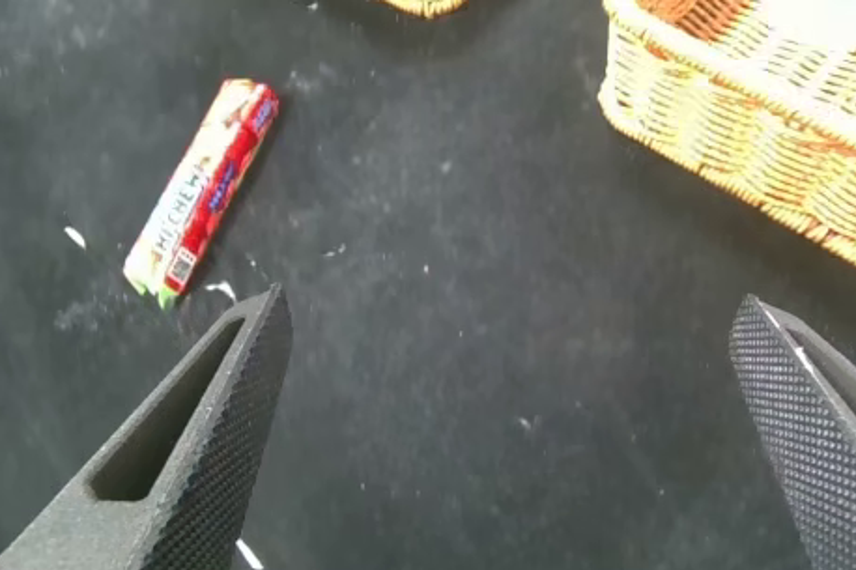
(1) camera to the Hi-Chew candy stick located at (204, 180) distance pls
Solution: 12.6 in
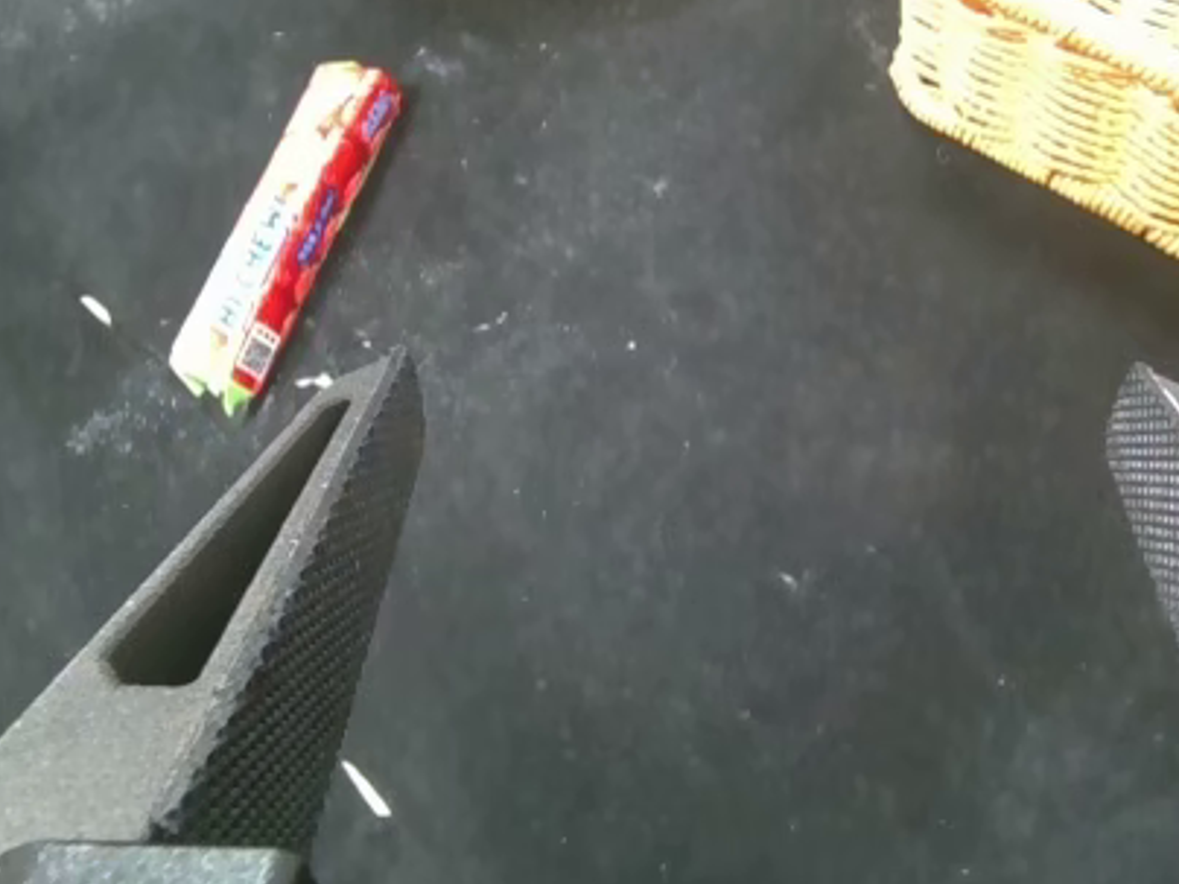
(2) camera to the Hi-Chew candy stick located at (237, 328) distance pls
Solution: 12.5 in
